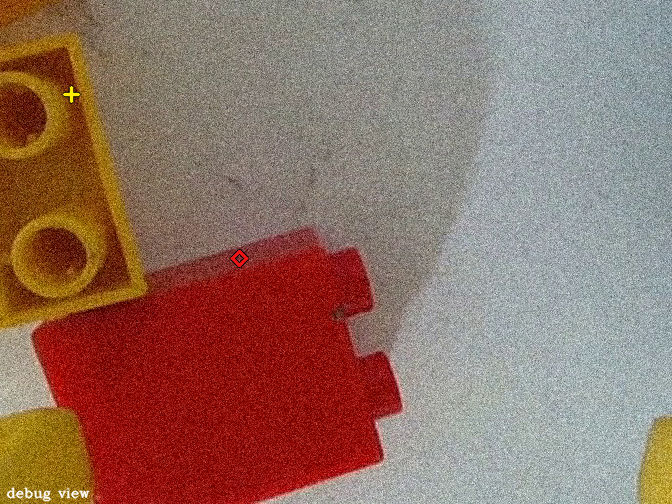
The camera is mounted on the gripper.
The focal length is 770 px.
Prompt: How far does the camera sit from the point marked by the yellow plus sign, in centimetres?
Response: The point marked by the yellow plus sign sits about 8.8 centimeters away.

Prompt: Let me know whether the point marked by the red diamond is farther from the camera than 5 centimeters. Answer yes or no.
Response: yes

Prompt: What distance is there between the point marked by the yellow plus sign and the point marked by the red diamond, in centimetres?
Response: About 3.0 centimeters, straight-line.

